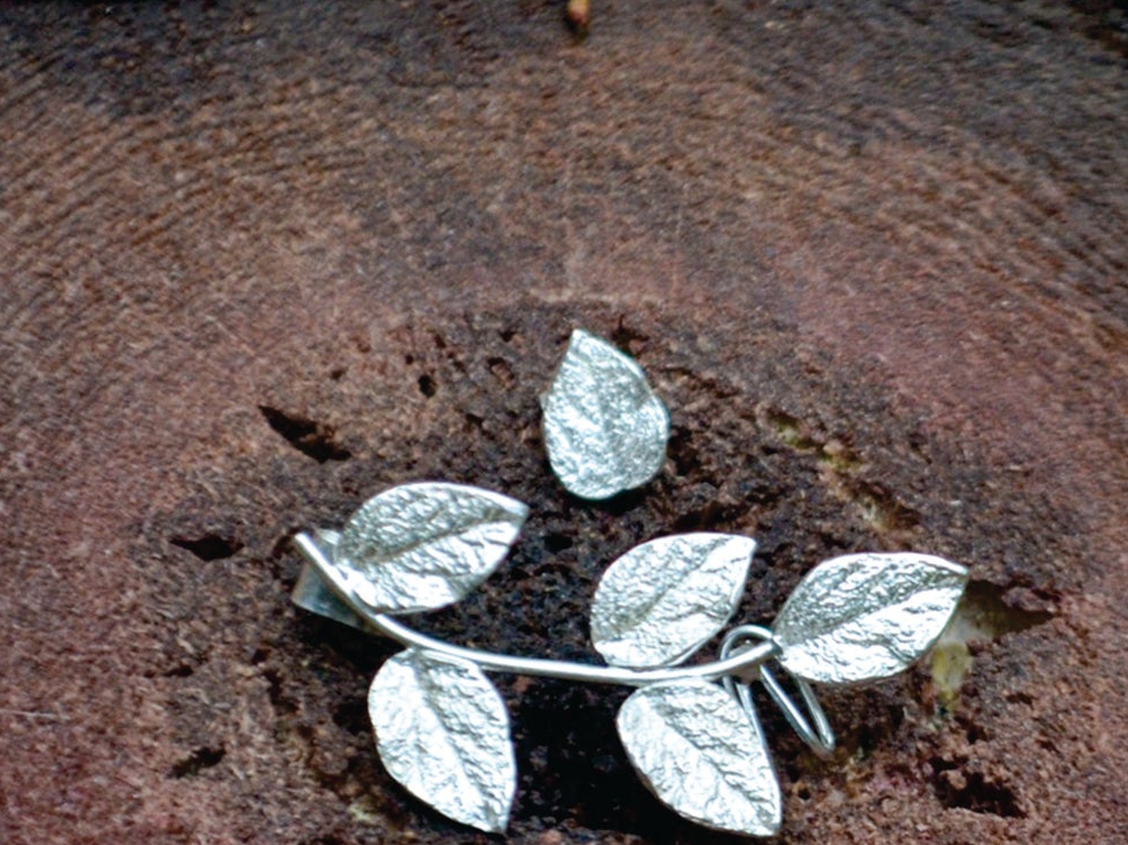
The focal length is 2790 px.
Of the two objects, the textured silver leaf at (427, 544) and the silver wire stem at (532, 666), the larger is the silver wire stem.
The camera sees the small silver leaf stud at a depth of seven inches.
